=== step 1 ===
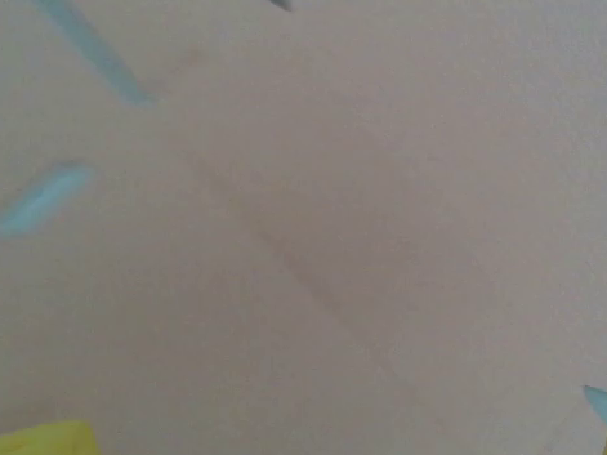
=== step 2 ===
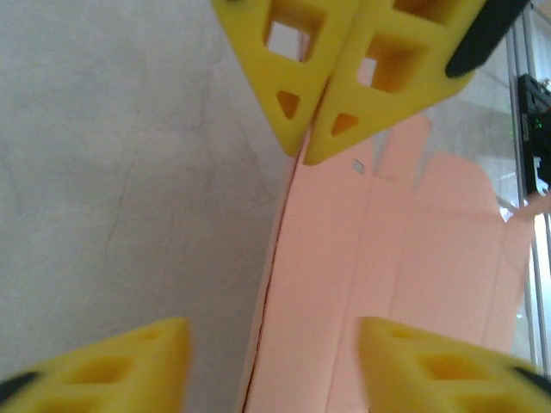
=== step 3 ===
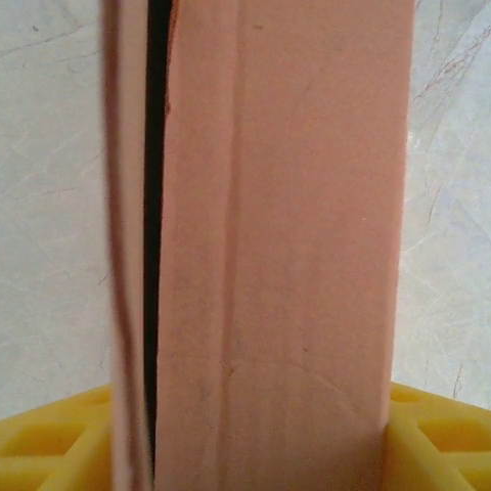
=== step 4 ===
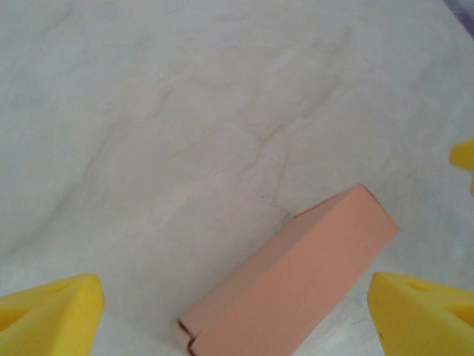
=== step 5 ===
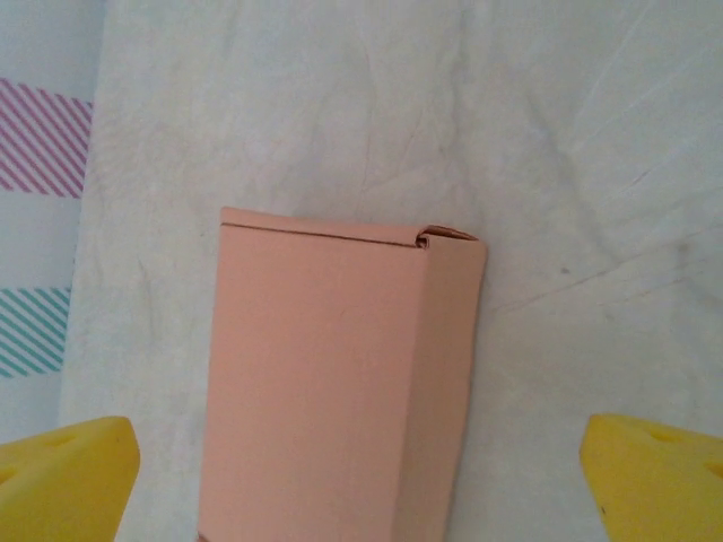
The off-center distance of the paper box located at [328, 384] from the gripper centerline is 10 millimeters left.
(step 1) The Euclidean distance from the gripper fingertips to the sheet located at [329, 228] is 56 millimeters.
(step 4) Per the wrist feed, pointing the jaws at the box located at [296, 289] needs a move down.
